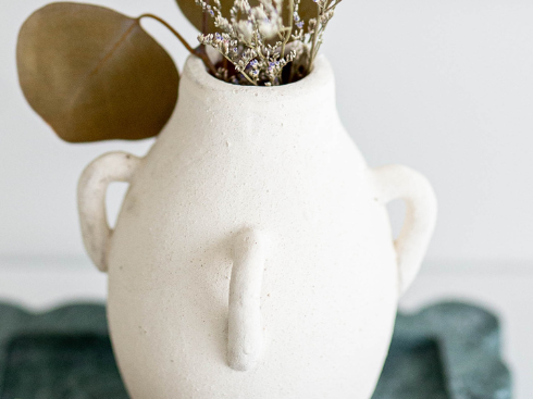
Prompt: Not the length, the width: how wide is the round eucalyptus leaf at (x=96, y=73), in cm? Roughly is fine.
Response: 6 cm

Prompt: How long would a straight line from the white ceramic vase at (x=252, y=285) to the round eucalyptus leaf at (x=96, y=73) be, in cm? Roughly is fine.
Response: 10 cm

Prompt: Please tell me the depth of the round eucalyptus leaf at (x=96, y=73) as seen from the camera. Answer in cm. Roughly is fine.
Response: 71 cm

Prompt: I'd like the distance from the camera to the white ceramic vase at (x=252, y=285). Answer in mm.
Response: 660 mm

